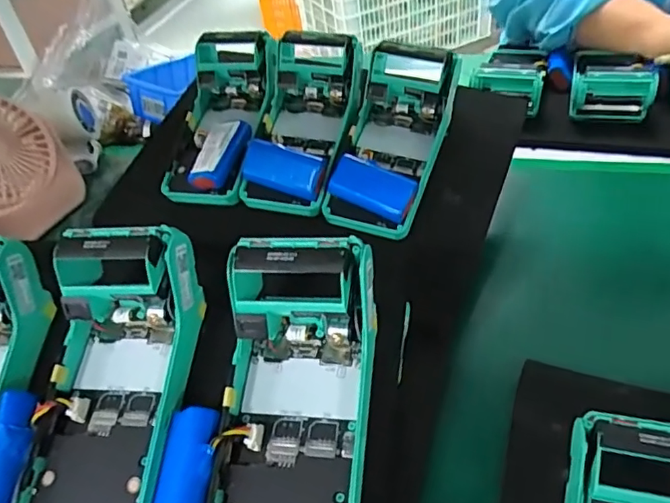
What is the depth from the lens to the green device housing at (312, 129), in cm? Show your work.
Edges: (328, 32), (278, 212)
Physical size parallel to the image plane ≈ 16.8 cm
Size in pixels = √((328 − 278)² + (212 − 32)²) = 187 px
Focal length ≈ 540 px
Depth = focal length × physical size / size in pixels = 540 × 16.8 / 187 = 48.5 cm
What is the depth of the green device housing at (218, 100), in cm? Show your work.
Edges: (243, 31), (199, 204)
Physical size parallel to the image plane ≈ 16.5 cm
Size in pixels = √((243 − 199)² + (204 − 31)²) = 179 px
Depth = focal length × physical size / size in pixels = 540 × 16.5 / 179 = 49.8 cm
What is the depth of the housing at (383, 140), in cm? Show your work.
Edges: (425, 47), (362, 233)
Physical size parallel to the image plane ≈ 16.7 cm
Size in pixels = √((425 − 362)² + (233 − 47)²) = 196 px
Depth = focal length × physical size / size in pixels = 540 × 16.7 / 196 = 46.0 cm
